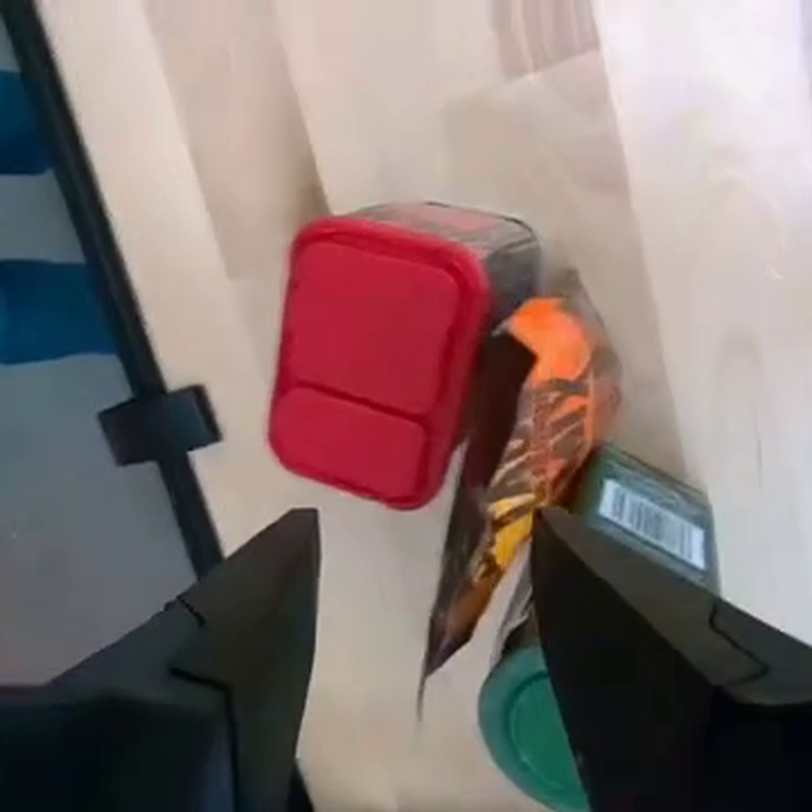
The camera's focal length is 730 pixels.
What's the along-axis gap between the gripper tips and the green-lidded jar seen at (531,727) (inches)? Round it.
1 in from the fingertips.
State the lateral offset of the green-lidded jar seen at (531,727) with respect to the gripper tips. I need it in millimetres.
Maybe 26 mm right.
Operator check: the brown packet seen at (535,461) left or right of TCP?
It's right for the brown packet seen at (535,461).
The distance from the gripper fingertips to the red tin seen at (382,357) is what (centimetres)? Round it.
Distance is 7 cm.
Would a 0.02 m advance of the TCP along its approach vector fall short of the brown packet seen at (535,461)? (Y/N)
Y
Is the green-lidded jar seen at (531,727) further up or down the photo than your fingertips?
In the photo, the green-lidded jar seen at (531,727) appears further down.
